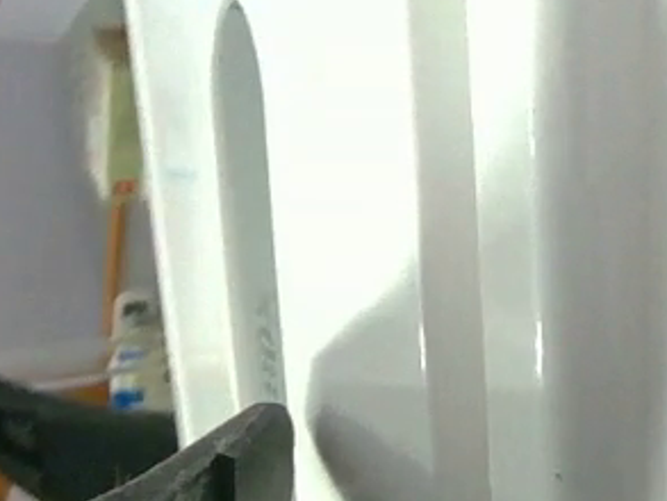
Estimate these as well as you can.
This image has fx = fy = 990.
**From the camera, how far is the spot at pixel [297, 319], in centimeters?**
15.6 cm, roughly.

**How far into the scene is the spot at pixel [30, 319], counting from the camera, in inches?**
It's roughly 38.7 in from the lens.

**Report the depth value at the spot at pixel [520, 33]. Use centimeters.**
That's 8.1 cm.

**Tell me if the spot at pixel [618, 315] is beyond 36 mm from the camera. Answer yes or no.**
yes

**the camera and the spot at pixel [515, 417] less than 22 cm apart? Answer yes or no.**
yes

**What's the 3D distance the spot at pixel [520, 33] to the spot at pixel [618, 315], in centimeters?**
Roughly 2.5 cm in a straight line.

